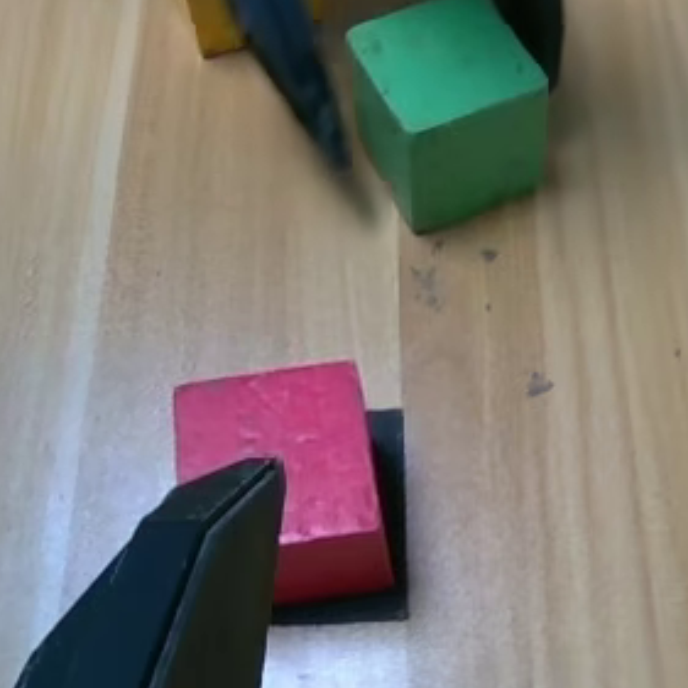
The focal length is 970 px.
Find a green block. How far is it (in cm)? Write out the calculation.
Position in the image: (451, 89)
Edges: (416, 7), (491, 206)
Span in the image = √((491 − 416)² + (206 − 7)²) = 213 px
Real span ≈ 5.5 cm
Depth = focal length × real span / span in the image = 970 × 5.5 / 213 = 25.0 cm
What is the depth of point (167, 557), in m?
0.099
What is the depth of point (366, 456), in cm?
19.7
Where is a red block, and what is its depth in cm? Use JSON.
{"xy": [299, 417], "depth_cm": 19.9}
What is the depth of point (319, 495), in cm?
19.3
